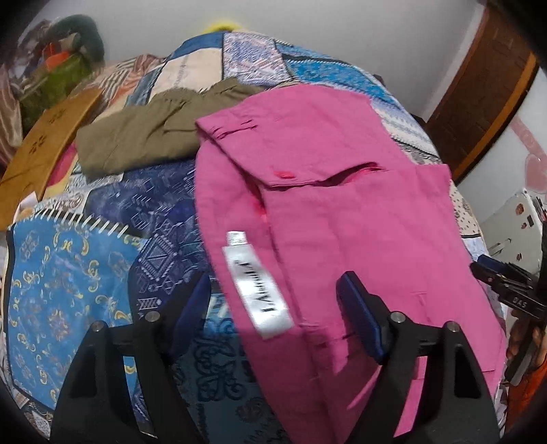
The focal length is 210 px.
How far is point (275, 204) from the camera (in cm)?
13.6
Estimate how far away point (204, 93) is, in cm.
32.7
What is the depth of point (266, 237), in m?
0.130
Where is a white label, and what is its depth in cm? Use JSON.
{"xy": [259, 290], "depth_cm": 10.2}
